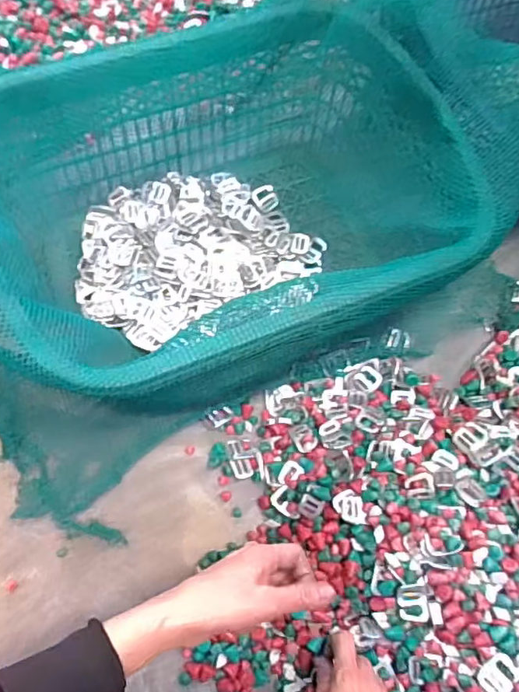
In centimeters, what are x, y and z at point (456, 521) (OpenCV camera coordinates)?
(18.6, 16.7, 52.4)

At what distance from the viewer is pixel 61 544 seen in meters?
0.524

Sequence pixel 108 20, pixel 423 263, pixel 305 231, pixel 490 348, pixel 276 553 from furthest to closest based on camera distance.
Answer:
pixel 108 20
pixel 305 231
pixel 490 348
pixel 423 263
pixel 276 553

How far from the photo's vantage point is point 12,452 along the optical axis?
0.537 meters

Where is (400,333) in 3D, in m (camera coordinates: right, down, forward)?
(0.160, -0.012, 0.656)

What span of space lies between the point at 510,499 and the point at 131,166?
1.795 ft

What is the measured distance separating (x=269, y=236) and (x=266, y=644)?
44.9 centimetres

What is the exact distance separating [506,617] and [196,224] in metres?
0.507

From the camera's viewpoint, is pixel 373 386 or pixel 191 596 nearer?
pixel 191 596

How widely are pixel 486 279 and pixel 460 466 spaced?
23.3cm

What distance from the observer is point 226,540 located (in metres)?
0.541

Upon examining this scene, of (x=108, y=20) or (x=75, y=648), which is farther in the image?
(x=108, y=20)

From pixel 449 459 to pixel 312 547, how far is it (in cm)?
16.1

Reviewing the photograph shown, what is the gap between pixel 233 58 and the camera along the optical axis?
643 millimetres

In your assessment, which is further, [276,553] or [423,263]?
[423,263]

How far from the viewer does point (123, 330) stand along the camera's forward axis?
0.597 m

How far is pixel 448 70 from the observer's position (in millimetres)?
610

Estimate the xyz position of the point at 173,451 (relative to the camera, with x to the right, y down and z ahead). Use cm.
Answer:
(-9.0, 11.1, 57.5)

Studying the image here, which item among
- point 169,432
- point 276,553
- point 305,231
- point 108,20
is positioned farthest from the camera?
point 108,20

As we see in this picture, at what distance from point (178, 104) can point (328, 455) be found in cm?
41.5

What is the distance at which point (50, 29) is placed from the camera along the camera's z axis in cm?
80.2

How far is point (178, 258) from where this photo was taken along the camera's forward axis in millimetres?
641

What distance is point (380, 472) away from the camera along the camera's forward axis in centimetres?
55.7
